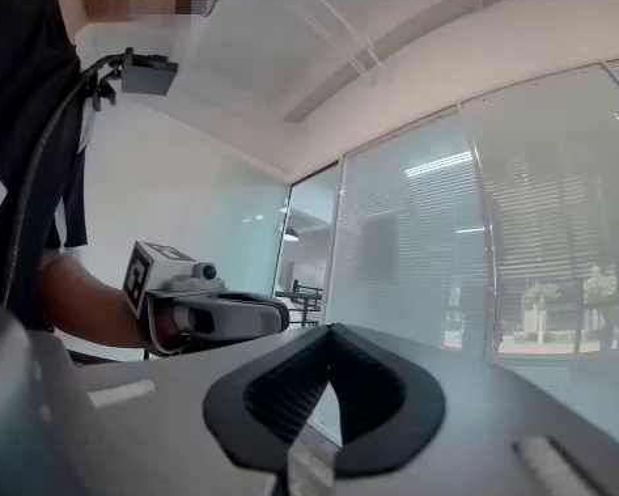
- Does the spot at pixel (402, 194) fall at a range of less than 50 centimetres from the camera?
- No.
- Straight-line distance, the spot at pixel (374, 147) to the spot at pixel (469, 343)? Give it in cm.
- 144.8 centimetres.
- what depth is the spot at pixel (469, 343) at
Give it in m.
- 0.668 metres.
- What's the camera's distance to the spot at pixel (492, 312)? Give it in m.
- 0.596 metres.
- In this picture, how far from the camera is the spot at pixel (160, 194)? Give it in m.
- 1.649 metres.
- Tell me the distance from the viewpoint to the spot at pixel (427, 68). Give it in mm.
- 1056 millimetres.
